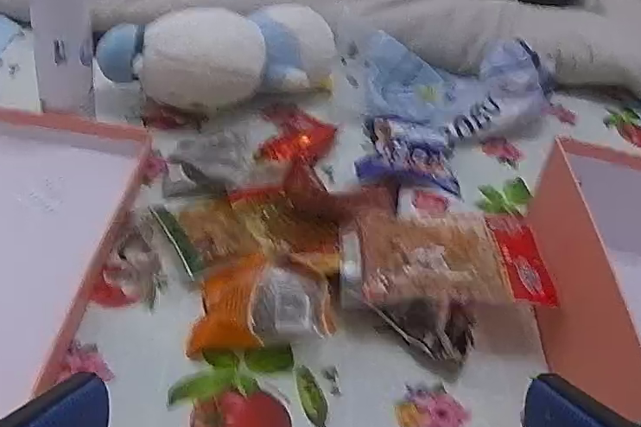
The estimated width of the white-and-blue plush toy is 4 inches.
